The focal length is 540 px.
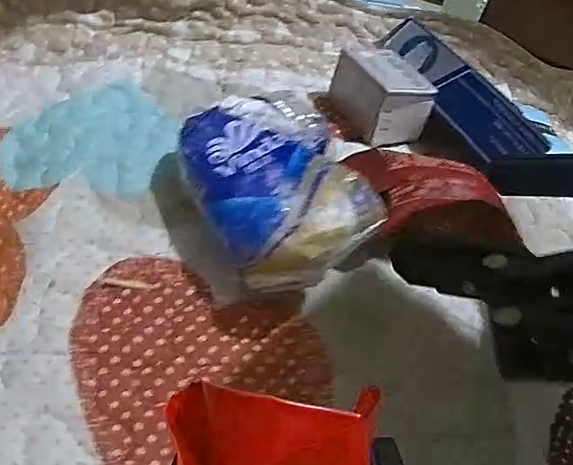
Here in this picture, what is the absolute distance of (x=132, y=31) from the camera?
1.017ft

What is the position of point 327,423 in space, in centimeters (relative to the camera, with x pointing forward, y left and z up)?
(9.5, -0.8, -3.5)

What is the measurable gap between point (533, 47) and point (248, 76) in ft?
0.751

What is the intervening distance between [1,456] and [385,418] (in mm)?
130

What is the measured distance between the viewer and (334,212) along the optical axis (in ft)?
0.583

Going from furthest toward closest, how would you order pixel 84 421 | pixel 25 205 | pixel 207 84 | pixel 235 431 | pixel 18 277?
pixel 207 84
pixel 25 205
pixel 18 277
pixel 84 421
pixel 235 431

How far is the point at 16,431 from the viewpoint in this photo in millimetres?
145

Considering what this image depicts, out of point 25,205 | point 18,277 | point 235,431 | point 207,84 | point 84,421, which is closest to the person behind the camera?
point 235,431

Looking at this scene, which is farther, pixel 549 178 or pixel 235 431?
pixel 549 178

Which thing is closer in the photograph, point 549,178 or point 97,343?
point 97,343

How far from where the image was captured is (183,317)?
0.604 feet

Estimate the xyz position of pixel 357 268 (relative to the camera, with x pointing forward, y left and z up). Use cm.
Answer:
(21.9, -2.9, -1.5)

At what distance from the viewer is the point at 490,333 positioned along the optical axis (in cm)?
21.6

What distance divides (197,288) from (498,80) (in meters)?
0.296

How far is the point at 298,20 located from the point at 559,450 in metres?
0.291

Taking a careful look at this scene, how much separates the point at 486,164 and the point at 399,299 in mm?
88

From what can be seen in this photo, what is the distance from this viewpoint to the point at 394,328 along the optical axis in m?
0.205

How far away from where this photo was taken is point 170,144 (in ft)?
0.798

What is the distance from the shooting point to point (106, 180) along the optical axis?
0.724ft

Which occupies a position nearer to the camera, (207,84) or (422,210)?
(422,210)

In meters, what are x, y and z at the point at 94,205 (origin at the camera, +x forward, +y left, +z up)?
(0.210, 0.078, 0.012)

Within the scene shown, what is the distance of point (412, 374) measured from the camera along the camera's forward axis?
0.193 metres

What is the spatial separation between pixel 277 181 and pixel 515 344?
95 millimetres
